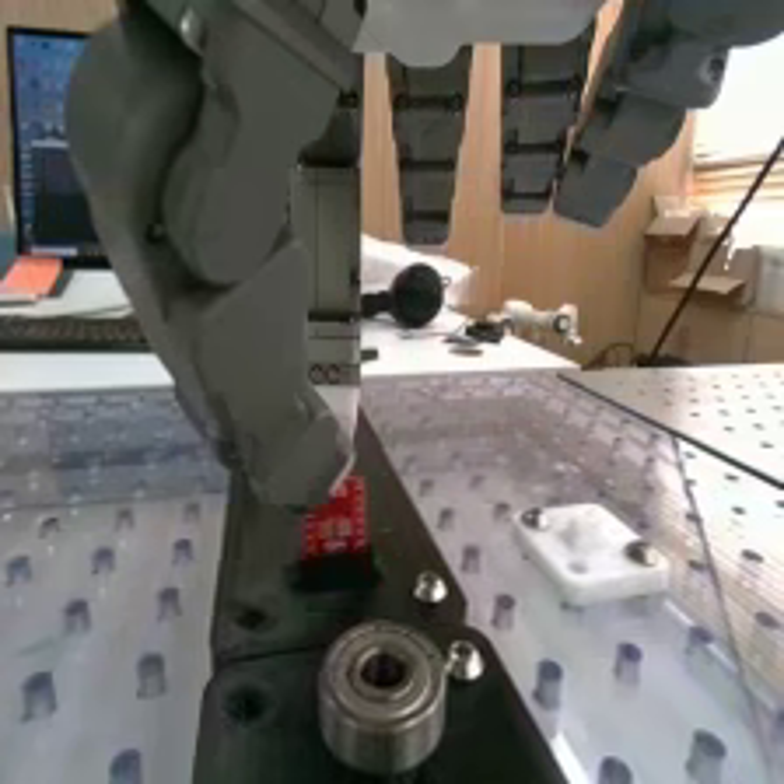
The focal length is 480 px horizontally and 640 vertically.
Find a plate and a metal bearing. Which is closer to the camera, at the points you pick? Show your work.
Plate: pixel (281, 656), depth ≈ 11.6 cm
Metal bearing: pixel (383, 698), depth ≈ 8.4 cm
Compare the depths: 8.4 < 11.6
Answer: metal bearing
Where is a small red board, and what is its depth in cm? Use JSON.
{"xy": [337, 519], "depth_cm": 14.6}
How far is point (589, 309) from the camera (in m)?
3.10
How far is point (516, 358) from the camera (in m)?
0.79
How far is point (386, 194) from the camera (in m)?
2.50
